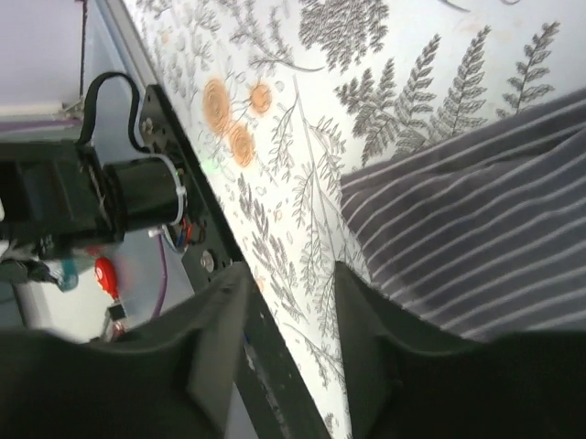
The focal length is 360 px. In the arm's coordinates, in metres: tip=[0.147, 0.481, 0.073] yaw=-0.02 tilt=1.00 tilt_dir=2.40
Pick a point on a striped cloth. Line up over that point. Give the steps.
Striped cloth: pixel (469, 224)
Spot straight below the gripper: (362, 245)
Offset right in the picture: about 0.051 m
Offset up in the picture: about 0.022 m
Picture right, in the arm's axes = (cos(yaw), sin(yaw)) = (cos(-0.02), sin(-0.02)) = (1.000, -0.020)
Picture up, in the arm's axes = (-sin(yaw), cos(yaw)) = (0.020, 1.000)
Move = offset right * picture right + offset up * picture up = 0.051 * (1.000, -0.020) + 0.022 * (0.020, 1.000) = (0.051, 0.021) m
Goal = tip + move = (0.147, 0.481) + (0.051, 0.021) = (0.198, 0.502) m
Distance to move = sqrt(0.051^2 + 0.021^2) = 0.055 m
Lined up before the move (within 0.02 m)? 0.055 >= 0.02, so no
